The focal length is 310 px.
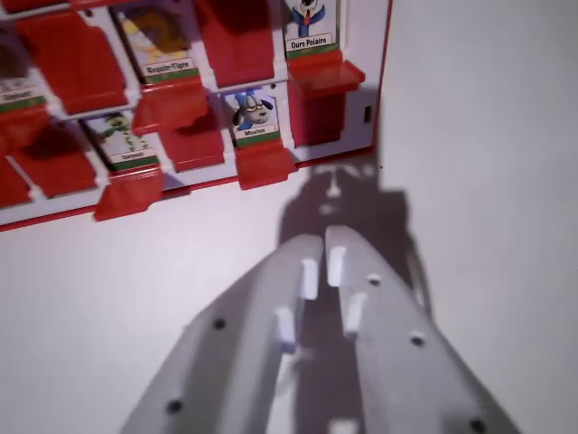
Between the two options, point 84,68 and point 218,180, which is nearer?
point 84,68

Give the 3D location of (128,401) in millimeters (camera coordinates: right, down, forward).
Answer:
(-88, 107, 170)

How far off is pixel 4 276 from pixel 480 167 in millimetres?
280

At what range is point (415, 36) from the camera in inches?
7.62

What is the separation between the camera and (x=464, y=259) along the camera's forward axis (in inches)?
7.51

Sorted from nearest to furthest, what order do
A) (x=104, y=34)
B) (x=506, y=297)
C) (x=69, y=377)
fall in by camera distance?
(x=104, y=34) < (x=69, y=377) < (x=506, y=297)

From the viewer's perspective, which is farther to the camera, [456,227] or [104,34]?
[456,227]

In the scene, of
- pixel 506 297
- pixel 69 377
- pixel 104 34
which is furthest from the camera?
pixel 506 297

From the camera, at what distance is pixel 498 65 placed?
198 mm

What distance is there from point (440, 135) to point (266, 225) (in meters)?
0.120

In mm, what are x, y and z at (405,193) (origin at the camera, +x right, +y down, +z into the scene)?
(69, -7, 189)

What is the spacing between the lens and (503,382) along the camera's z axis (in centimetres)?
18.9

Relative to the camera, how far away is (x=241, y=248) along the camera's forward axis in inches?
7.05

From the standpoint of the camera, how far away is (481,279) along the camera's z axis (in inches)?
7.53

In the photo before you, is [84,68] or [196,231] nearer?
[84,68]

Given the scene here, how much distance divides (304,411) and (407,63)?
0.213m

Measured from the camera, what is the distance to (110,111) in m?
0.136

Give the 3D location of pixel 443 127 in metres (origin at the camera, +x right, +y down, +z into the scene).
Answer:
(0.094, -0.048, 0.193)

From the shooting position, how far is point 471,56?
196 millimetres

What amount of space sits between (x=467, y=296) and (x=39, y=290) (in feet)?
0.797

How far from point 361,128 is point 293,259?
0.356 ft

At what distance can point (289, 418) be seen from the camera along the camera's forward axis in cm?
17.5

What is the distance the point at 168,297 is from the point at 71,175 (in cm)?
7.9
